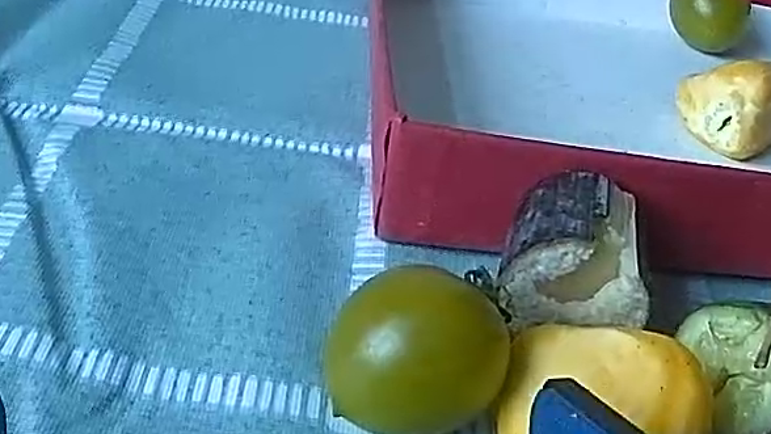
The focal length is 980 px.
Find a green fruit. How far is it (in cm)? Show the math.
Position in the image: (415, 353)
Endpoints: (336, 315), (496, 395)
Apparent size = √((496 − 336)² + (395 − 315)²) = 179 px
Physical size ≈ 3.4 cm
Distance = focal length × physical size / apparent size = 980 × 3.4 / 179 = 18.6 cm
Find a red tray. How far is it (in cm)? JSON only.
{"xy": [525, 58], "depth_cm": 34.9}
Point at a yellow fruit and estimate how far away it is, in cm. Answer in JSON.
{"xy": [648, 376], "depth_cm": 17.1}
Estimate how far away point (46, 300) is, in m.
0.22
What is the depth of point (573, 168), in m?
0.23
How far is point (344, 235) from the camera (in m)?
0.25
